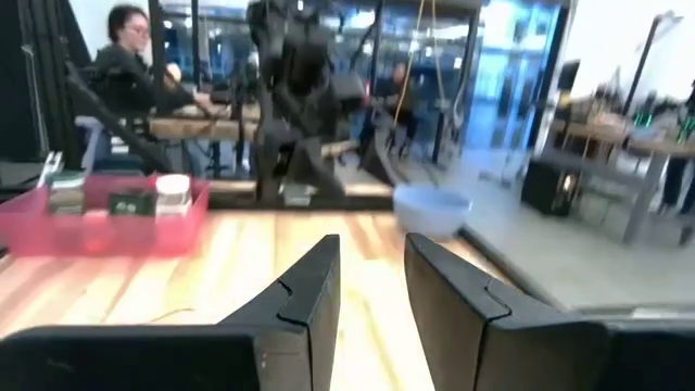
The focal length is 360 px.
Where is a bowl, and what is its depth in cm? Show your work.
Position in the image: (438, 221)
Opposite edges: (395, 204), (464, 218)
Span in pixels = √((464 − 395)² + (218 − 204)²) = 70 px
Physical span ≈ 12.4 cm
Depth = focal length × physical span / span in pixels = 360 × 12.4 / 70 = 63.8 cm
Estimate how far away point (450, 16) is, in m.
4.519
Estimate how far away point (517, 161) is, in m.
4.609
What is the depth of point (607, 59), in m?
3.592
